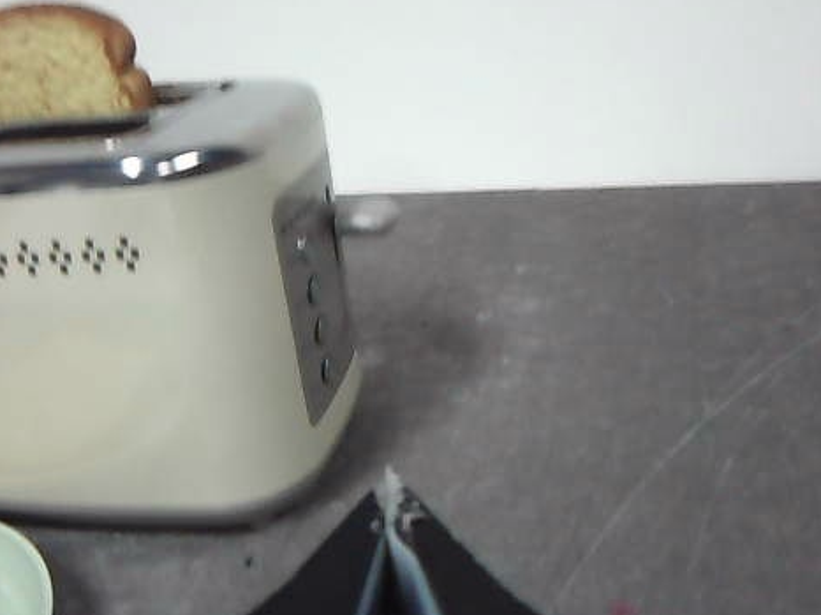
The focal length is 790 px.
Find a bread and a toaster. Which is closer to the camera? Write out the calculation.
Bread: pixel (27, 60), depth ≈ 37.9 cm
Toaster: pixel (85, 316), depth ≈ 31.4 cm
Depths: 31.4 < 37.9
Closer: toaster
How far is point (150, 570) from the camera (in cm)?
35.9
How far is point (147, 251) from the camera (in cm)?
29.7
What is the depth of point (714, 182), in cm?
73.6
